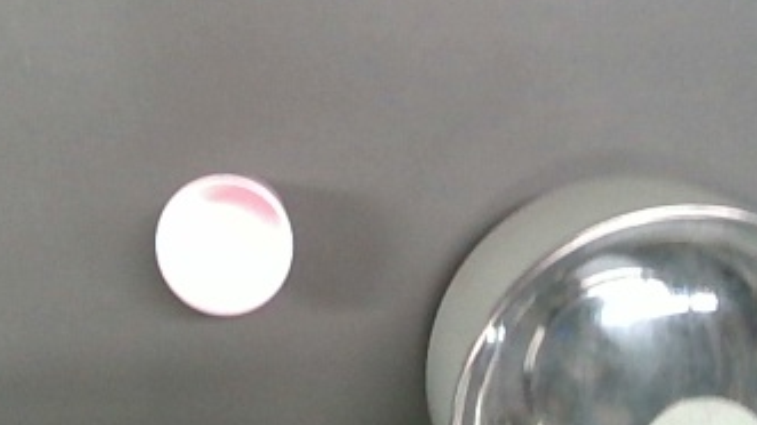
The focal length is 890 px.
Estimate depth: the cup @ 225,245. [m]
The cup @ 225,245 appears at a camera distance of 0.526 m.

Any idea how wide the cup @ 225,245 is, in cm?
The span of the cup @ 225,245 from edge to edge is 8.3 cm.

